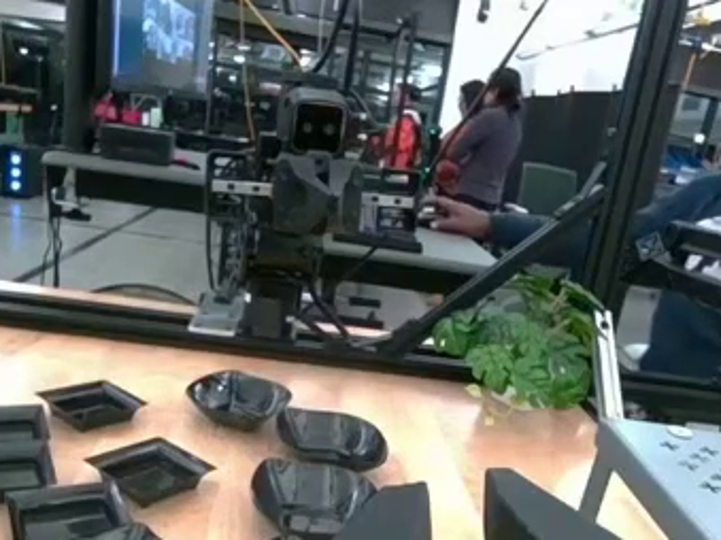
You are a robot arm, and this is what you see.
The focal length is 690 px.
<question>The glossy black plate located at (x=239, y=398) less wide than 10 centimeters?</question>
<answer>yes</answer>
